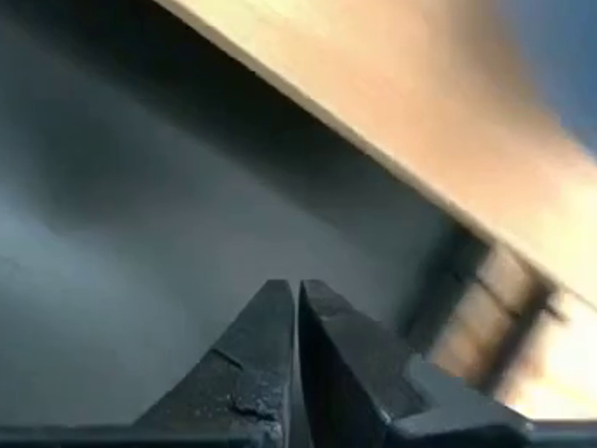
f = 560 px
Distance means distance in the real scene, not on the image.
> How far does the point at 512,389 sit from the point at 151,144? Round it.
25 centimeters
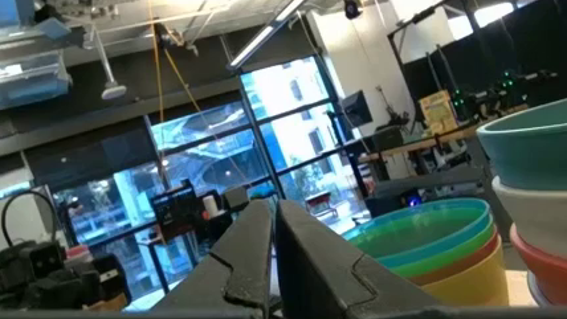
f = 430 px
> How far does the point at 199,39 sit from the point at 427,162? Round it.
276 centimeters
